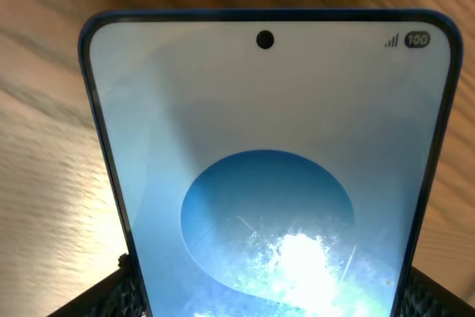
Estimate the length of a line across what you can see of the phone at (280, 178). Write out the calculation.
Actual size: about 7.4 cm
Opposite edges: (111, 178), (432, 178)
Size in the image = 432 - 111 = 321 px
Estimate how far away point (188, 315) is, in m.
0.088
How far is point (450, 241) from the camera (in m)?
0.264
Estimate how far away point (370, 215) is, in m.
0.075
